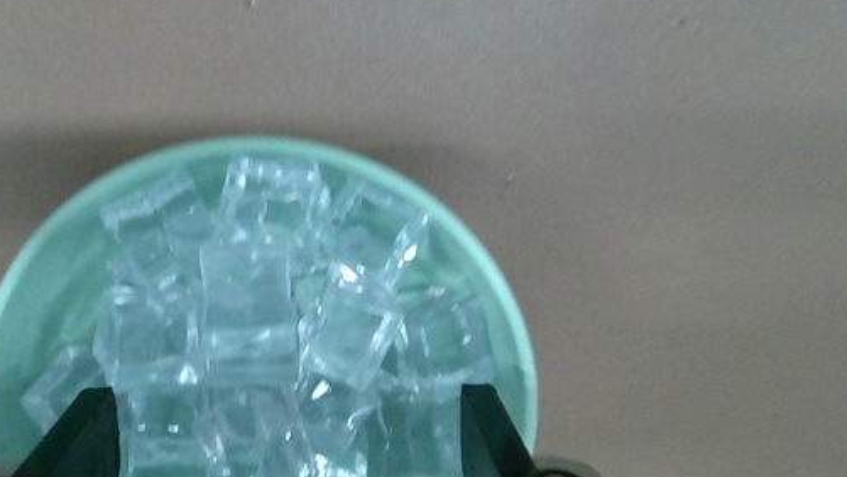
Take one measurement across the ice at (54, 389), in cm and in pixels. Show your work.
Real span ≈ 2.0 cm
Edges: (27, 412), (93, 359)
Span in pixels = √((93 − 27)² + (412 − 359)²) = 85 px
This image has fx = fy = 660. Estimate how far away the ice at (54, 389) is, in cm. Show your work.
Distance = focal length × real span ÷ span in pixels = 660 × 2.0 ÷ 85 = 15.5 cm
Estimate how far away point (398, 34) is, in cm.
19.6
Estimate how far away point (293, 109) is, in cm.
19.8
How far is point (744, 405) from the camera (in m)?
0.21
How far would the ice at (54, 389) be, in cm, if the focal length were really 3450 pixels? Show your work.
Distance = focal length × real span ÷ span in pixels = 3450 × 2.0 ÷ 85 = 81.2 cm
